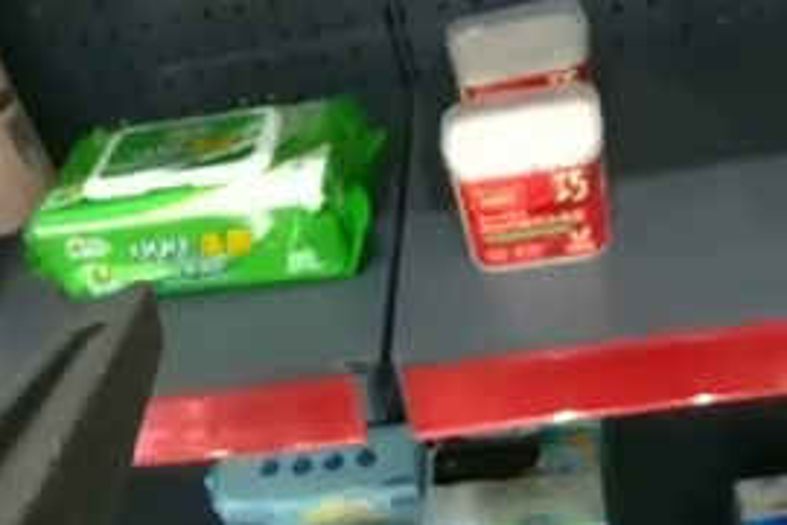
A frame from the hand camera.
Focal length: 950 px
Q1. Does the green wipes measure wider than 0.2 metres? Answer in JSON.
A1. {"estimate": false}

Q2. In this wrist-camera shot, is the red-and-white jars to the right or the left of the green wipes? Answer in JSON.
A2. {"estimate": "right"}

